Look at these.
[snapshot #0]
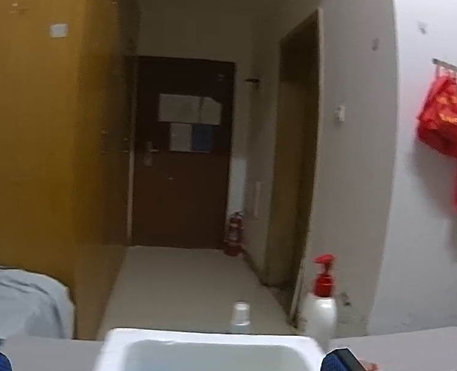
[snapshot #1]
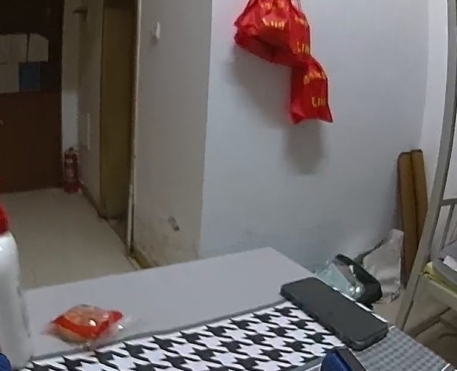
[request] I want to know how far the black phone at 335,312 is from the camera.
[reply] 1.6 feet
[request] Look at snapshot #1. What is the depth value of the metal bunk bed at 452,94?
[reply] 3.8 feet
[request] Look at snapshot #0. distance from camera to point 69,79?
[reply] 4.3 feet
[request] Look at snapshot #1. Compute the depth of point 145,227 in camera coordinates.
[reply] 6.8 feet
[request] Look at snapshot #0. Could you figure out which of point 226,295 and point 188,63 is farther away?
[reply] point 188,63
